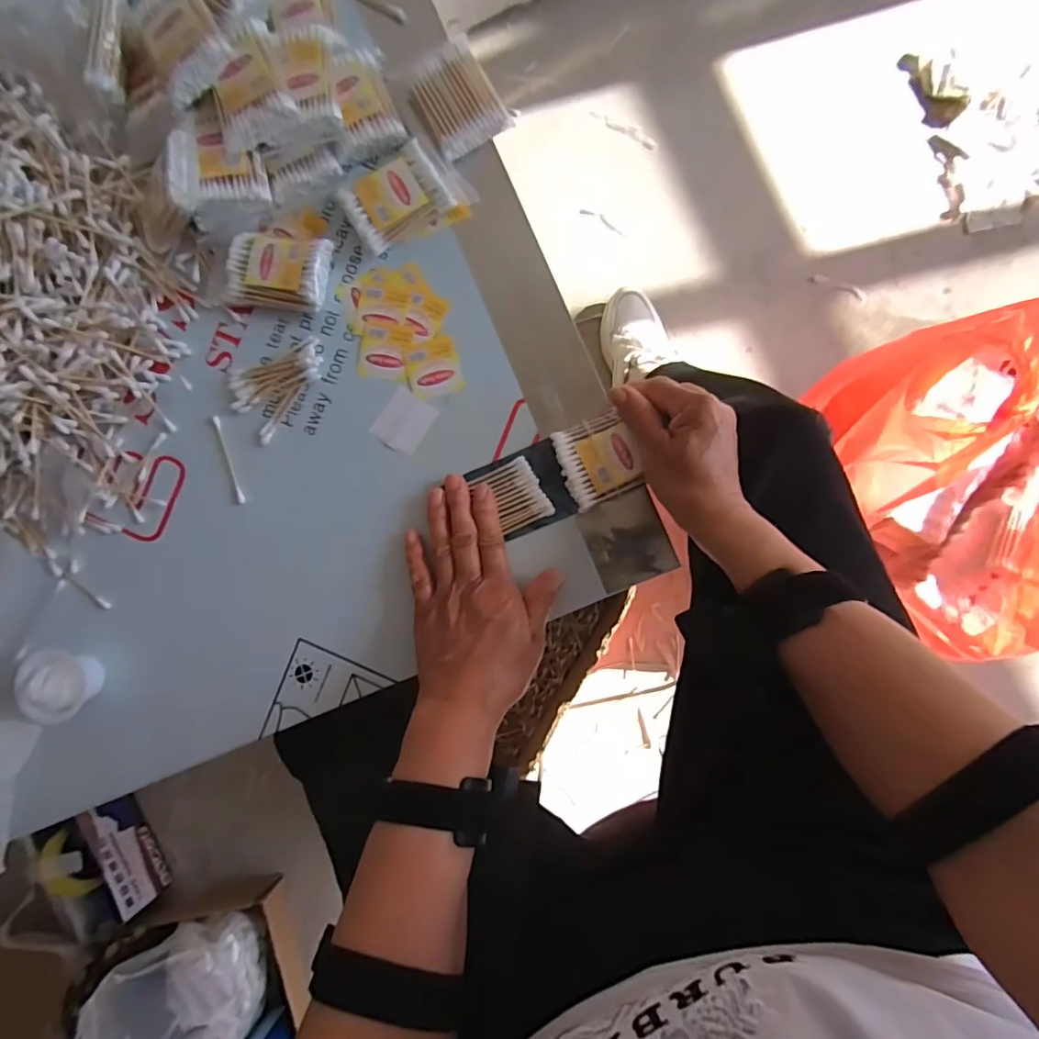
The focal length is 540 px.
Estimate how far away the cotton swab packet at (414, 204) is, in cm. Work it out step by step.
Opposite edges: (358, 236), (457, 172)
Physical size ≈ 8.9 cm
Apparent size = √((457 − 358)² + (236 − 172)²) = 118 px
Distance = focal length × physical size / apparent size = 540 × 8.9 / 118 = 40.7 cm
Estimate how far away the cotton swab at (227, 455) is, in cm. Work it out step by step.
Opposite edges: (214, 415), (241, 505)
Physical size ≈ 7.3 cm
Apparent size = √((241 − 214)² + (505 − 415)²) = 94 px
Distance = focal length × physical size / apparent size = 540 × 7.3 / 94 = 41.9 cm
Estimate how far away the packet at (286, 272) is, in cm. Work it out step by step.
Opposite edges: (225, 272), (330, 272)
Physical size ≈ 8.1 cm
Apparent size = 330 − 225 = 105 px
Distance = focal length × physical size / apparent size = 540 × 8.1 / 105 = 41.7 cm
